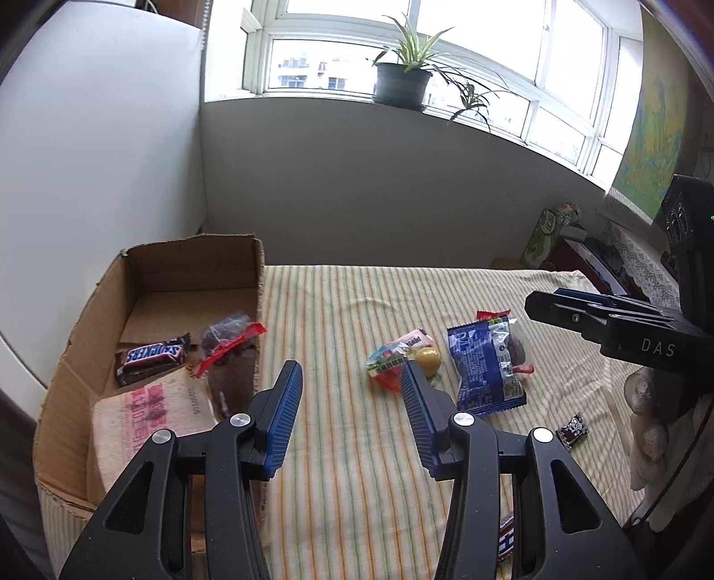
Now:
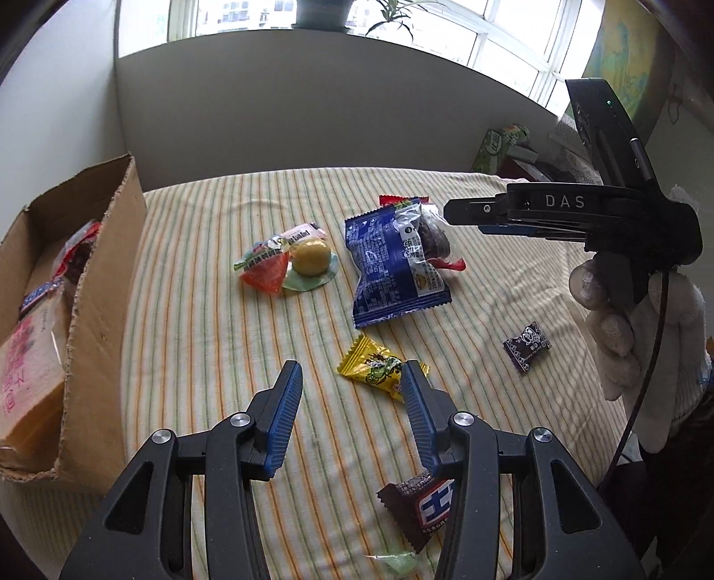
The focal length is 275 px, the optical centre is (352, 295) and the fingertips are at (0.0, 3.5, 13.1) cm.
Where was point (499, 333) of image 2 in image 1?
[553, 424]
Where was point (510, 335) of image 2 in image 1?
[560, 425]
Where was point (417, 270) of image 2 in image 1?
[507, 381]
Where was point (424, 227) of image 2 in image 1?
[510, 343]
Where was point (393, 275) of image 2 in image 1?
[489, 384]
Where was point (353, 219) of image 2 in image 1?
[454, 328]
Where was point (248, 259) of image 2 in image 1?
[380, 363]
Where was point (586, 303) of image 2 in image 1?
[635, 409]
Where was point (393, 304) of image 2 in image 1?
[486, 405]
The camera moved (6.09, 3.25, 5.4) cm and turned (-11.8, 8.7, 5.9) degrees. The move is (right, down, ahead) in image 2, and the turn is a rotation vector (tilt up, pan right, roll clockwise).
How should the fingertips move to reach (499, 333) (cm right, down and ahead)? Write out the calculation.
Same point in image 1: (553, 424)
Lens distortion: too large to triangulate
Depth: about 18.8 cm
Right of the camera: about 11.4 cm
Down from the camera: about 3.0 cm
Offset = (right, down, depth) - fingertips = (11.4, 3.0, 18.8) - (0.0, 3.5, 13.1) = (11.4, -0.5, 5.7) cm
Would closing now pinch that exact spot? no
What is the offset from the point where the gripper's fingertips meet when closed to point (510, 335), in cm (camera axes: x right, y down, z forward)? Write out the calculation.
Same point in image 1: (560, 425)
Lens distortion: too large to triangulate
Depth: about 18.8 cm
Right of the camera: about 12.4 cm
Down from the camera: about 3.1 cm
Offset = (right, down, depth) - fingertips = (12.4, 3.1, 18.8) - (0.0, 3.5, 13.1) = (12.4, -0.4, 5.7) cm
Would closing now pinch that exact spot? no
